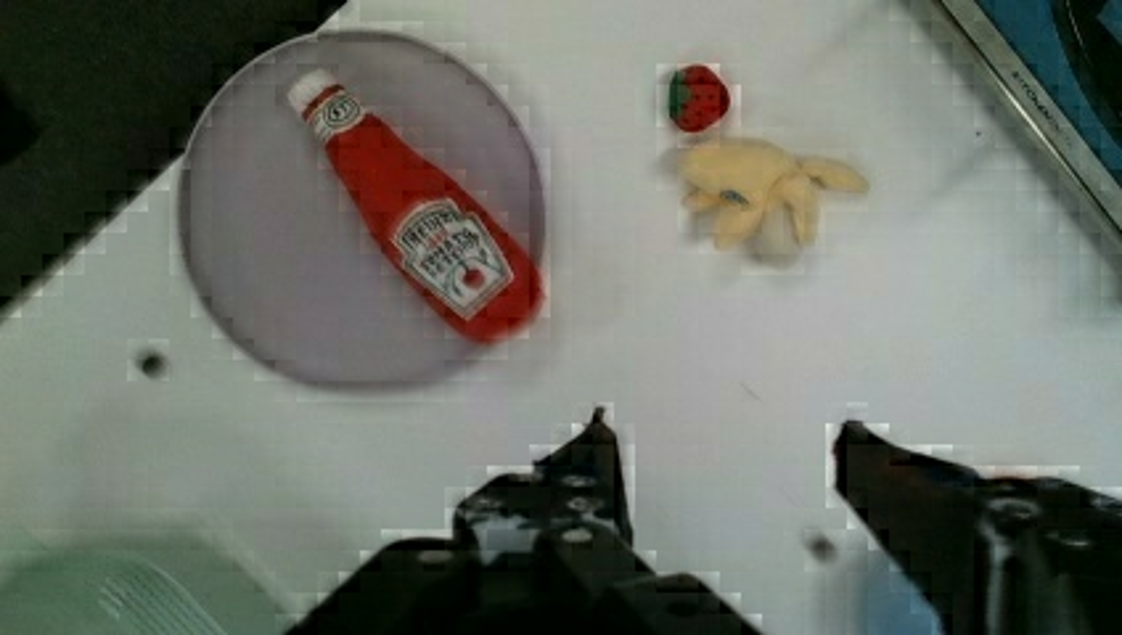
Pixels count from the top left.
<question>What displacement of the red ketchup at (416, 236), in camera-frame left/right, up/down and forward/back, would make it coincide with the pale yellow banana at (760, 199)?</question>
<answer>Right: 219 mm, up: 29 mm and forward: 48 mm</answer>
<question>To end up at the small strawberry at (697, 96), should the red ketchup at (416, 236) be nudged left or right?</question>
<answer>Right</answer>
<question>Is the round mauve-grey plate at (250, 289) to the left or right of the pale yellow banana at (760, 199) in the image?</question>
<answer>Left</answer>
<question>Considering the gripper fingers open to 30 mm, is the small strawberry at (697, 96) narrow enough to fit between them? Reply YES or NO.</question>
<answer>NO</answer>
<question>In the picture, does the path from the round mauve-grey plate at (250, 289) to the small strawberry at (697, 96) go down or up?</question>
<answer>Up</answer>
